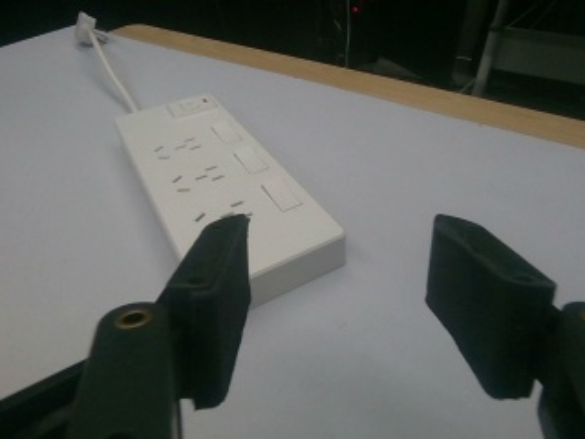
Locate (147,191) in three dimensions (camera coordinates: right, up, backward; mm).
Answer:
(-92, 18, -253)

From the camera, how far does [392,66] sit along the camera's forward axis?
2.030 m

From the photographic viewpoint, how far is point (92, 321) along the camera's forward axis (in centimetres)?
20.7

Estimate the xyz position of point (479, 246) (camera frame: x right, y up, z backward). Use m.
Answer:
(0.039, -0.006, -0.082)

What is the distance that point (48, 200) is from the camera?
0.285 meters

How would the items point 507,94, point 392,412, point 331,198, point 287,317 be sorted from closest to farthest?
point 392,412, point 287,317, point 331,198, point 507,94

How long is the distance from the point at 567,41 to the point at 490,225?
4.776 feet

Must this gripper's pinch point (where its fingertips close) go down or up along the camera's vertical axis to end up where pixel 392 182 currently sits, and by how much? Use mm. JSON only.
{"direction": "up", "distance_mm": 34}

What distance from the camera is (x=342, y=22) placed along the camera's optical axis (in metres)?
1.855

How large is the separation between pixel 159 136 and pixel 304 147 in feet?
0.373

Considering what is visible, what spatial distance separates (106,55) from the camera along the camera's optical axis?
51.2cm

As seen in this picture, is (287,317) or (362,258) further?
(362,258)

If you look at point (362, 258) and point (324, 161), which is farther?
point (324, 161)

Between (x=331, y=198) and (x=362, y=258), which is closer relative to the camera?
(x=362, y=258)

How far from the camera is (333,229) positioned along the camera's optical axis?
218mm

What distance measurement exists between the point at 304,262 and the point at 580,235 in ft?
0.582

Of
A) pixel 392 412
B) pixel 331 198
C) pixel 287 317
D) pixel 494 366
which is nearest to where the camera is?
pixel 494 366

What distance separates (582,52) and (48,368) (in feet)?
5.386

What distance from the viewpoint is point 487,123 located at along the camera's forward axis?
38.4 cm

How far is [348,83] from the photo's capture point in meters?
0.466

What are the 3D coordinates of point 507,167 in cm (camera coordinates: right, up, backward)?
(16.4, 4.0, -30.1)

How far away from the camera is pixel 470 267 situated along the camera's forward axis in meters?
0.080

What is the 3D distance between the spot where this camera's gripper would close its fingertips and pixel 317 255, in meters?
0.102

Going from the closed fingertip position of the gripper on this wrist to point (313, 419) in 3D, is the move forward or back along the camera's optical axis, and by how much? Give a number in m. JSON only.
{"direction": "forward", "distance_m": 0.055}

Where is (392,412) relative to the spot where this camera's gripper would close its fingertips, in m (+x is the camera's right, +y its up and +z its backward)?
(0.033, -0.076, -0.057)

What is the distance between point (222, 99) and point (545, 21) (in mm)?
1742
